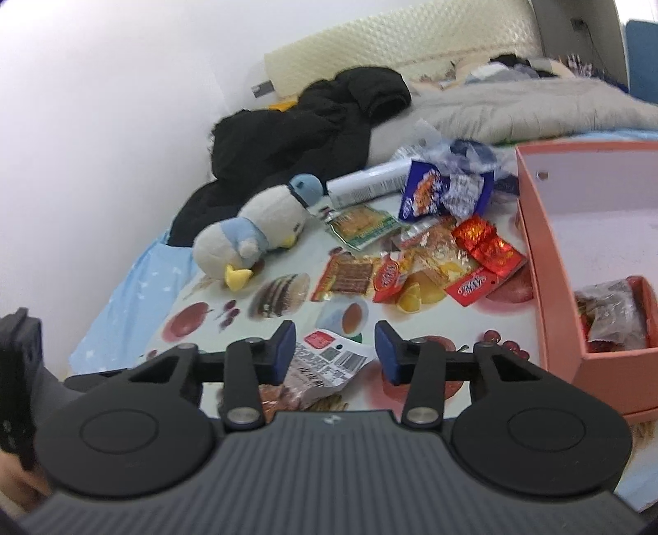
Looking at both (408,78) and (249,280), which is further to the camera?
(408,78)

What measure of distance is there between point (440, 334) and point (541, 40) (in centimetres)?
202.7

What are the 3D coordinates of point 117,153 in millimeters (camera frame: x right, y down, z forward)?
(-1070, -496, 1159)

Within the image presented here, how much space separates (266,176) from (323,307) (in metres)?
0.42

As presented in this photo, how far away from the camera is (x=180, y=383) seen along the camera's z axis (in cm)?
6.6

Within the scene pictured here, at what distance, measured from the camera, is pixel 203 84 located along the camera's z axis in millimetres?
1787

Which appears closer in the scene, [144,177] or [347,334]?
[347,334]

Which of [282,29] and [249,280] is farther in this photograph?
[282,29]

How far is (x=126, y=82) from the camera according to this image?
117.1 centimetres

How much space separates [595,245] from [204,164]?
1985 mm

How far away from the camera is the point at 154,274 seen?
2.291 feet

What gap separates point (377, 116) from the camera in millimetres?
708

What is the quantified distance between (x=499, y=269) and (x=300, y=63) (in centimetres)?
187.7

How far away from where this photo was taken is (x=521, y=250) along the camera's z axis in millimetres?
350

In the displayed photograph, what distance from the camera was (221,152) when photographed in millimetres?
751

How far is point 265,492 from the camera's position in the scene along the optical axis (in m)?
0.04

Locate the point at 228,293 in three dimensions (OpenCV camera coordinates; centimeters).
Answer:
(-18.7, 6.7, 51.1)

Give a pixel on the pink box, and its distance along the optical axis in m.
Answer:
[547,264], 0.214 m
